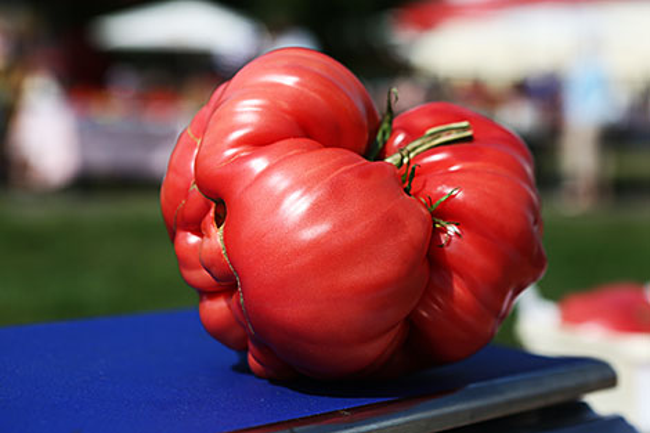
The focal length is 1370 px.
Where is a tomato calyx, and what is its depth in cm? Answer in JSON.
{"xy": [410, 169], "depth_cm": 55.7}
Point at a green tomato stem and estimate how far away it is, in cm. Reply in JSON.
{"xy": [432, 141], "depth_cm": 56.4}
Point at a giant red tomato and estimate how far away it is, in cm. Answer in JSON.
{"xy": [346, 226], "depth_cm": 50.3}
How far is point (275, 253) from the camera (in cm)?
50.3
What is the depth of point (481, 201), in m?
0.535
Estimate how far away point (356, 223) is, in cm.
50.4
